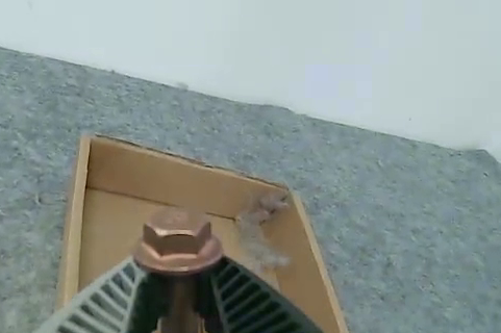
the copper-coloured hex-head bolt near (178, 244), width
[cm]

1.9cm

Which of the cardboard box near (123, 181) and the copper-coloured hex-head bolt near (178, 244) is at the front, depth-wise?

the copper-coloured hex-head bolt

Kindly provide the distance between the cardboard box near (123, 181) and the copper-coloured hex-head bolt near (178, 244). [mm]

210mm

